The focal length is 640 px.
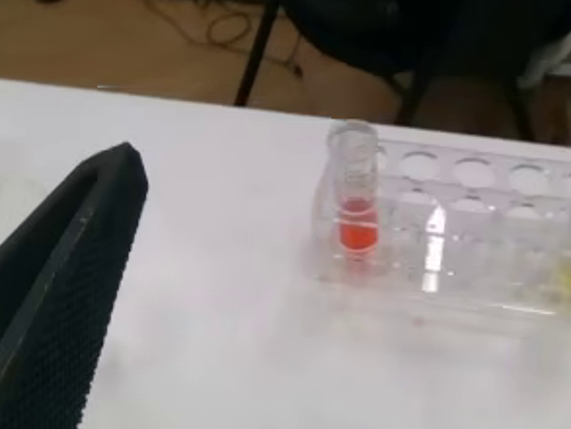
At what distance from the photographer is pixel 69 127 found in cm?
60.3

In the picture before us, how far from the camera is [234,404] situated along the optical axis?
1.313 feet

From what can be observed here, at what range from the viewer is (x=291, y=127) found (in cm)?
57.4

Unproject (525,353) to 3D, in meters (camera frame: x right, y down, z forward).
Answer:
(0.156, 0.090, 0.400)

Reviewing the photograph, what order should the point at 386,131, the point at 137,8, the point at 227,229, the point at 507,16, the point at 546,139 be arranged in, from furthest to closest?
the point at 137,8 → the point at 546,139 → the point at 507,16 → the point at 386,131 → the point at 227,229

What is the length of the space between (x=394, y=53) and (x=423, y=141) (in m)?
0.614

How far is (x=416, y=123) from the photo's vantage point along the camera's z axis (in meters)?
1.659

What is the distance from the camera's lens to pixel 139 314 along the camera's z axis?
454mm

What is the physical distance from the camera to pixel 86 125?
602mm

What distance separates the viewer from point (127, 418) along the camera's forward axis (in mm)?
403

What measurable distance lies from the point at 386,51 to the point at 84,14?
1.421 m

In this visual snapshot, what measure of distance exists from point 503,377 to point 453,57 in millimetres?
701

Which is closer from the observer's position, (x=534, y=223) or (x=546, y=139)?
(x=534, y=223)

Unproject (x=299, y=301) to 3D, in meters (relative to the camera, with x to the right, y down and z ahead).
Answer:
(0.011, 0.060, 0.447)

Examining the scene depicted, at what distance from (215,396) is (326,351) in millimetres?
76

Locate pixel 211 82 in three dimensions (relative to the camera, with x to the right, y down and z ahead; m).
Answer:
(-0.210, -0.382, 1.853)

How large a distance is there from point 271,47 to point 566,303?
1.647 meters

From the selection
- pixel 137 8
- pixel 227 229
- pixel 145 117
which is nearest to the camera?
pixel 227 229

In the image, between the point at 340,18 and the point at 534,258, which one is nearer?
the point at 534,258

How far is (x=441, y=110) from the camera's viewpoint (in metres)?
1.690

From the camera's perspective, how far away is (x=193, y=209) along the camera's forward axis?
0.517 metres

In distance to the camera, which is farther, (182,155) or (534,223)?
(182,155)

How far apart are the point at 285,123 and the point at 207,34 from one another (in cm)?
155.2
